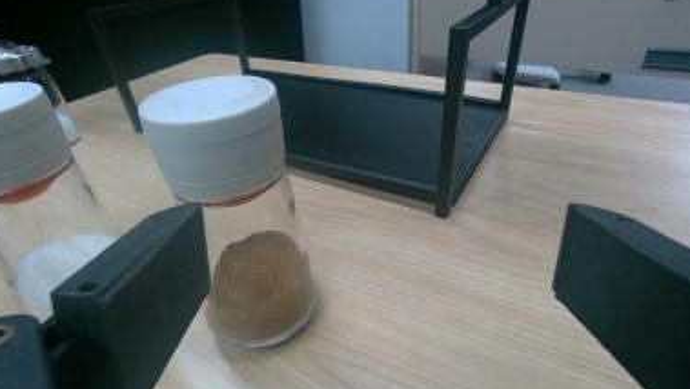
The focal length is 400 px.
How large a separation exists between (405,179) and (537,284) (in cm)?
14.9

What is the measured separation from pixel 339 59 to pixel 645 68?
132.7cm

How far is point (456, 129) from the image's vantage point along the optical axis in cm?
30.1

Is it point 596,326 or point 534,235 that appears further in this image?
point 534,235

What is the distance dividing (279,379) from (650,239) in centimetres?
20.3

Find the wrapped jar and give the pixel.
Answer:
[17, 60]

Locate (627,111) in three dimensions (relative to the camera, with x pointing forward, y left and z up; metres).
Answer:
(0.490, -0.352, 0.104)

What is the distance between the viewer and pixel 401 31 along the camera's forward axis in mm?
1836

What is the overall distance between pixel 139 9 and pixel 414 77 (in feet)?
1.336

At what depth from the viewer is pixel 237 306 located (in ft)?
0.709

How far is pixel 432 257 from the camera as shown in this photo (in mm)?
299

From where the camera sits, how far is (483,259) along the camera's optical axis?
294 mm

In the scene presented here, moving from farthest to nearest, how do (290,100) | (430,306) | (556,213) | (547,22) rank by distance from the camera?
(547,22)
(290,100)
(556,213)
(430,306)

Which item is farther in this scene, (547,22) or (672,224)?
(547,22)

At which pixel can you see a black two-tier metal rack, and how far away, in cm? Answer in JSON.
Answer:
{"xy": [456, 111], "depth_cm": 29.2}

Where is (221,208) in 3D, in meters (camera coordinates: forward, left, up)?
(0.184, 0.057, -0.006)

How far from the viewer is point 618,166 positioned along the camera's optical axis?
1.267 ft

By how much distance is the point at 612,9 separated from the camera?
131.7 cm

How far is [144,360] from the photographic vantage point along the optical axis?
6.9 centimetres
